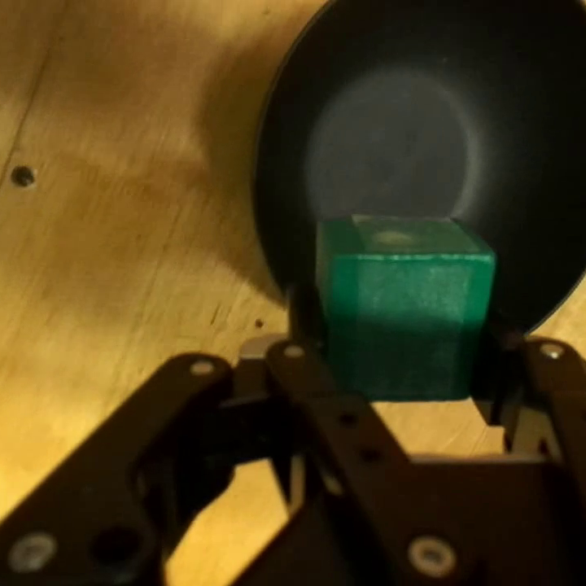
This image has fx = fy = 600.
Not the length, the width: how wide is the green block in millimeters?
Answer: 40 mm.
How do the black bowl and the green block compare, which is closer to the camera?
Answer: The green block.
